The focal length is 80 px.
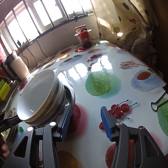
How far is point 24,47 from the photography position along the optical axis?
1.779 ft

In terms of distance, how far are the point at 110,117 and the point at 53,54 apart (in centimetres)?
67.9

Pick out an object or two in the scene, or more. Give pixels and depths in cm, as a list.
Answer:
- metal dish [71,95]: 15.1 cm

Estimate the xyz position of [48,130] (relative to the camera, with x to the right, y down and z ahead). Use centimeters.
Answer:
(-3.5, 4.5, 6.3)

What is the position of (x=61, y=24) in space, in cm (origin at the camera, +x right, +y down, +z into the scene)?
(-18.5, -49.8, 50.5)

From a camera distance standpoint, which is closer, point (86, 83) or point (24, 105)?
point (24, 105)

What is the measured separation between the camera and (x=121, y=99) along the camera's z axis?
0.149 meters

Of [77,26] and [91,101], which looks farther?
[77,26]

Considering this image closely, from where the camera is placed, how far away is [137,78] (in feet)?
0.549

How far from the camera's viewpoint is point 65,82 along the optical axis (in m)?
0.258

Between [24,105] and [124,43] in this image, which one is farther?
[124,43]

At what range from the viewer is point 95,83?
0.206 metres

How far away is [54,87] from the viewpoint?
10.6 cm

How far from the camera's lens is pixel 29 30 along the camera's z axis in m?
0.474

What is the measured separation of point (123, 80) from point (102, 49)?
21.8 centimetres

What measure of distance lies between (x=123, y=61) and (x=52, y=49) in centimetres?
62.2

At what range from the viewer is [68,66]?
1.076 feet

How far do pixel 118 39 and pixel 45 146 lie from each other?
2.021 ft
